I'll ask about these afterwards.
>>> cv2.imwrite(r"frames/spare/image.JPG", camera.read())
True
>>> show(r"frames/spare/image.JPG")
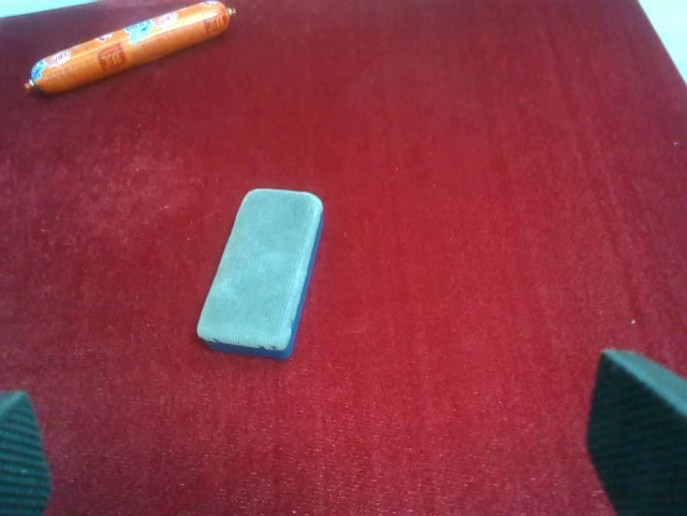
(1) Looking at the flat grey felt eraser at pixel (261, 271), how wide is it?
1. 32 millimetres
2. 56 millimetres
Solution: 2. 56 millimetres
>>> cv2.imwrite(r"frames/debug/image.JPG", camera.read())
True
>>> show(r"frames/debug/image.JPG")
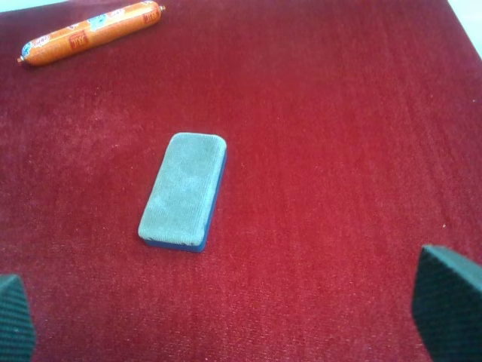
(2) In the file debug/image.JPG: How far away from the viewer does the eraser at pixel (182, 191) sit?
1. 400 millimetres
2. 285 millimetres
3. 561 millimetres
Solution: 1. 400 millimetres
